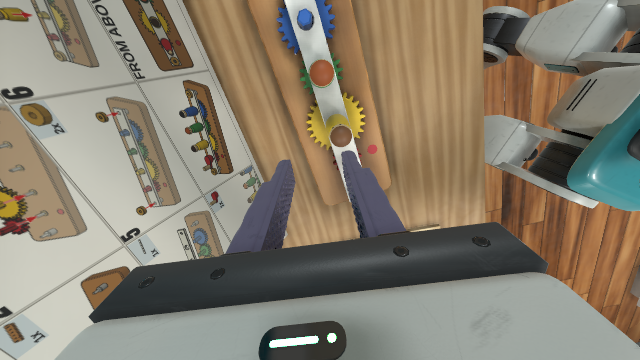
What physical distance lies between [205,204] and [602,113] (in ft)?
2.21

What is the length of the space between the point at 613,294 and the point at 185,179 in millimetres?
2893

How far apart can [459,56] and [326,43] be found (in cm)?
18.1

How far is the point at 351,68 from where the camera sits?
279 mm

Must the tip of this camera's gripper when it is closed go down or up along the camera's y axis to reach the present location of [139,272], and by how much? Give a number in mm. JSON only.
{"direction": "down", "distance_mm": 44}

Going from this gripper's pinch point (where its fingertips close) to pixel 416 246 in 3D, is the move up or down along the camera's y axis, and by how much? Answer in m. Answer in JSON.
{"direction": "down", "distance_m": 0.032}

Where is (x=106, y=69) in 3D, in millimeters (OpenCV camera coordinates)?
(-196, -102, 209)

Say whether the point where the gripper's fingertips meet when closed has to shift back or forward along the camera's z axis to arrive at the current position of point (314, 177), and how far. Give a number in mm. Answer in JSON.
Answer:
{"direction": "forward", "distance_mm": 132}

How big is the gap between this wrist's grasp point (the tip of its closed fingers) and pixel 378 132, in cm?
14.3

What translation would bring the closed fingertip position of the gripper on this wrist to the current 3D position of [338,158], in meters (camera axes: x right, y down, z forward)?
(0.027, -0.017, 0.095)

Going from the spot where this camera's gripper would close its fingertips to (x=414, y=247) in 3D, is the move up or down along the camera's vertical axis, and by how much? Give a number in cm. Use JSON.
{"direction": "down", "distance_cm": 3.2}

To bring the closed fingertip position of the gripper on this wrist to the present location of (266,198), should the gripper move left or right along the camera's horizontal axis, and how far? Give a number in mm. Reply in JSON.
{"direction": "left", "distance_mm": 31}

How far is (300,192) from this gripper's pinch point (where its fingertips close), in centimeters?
17.5

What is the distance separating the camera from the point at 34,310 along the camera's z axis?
0.17 metres

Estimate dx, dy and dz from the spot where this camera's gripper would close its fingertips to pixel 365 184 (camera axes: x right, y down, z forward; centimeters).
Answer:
(2.9, 1.4, -7.1)

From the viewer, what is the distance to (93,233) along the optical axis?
0.20 metres

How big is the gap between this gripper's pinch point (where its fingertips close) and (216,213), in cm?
16.7

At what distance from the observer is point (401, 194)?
14.94 inches

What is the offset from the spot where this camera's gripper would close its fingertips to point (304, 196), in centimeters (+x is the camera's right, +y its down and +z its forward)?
(-2.4, 3.9, 17.2)

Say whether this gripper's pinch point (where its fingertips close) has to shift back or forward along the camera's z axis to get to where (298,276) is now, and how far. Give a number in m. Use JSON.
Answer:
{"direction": "back", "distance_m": 0.141}
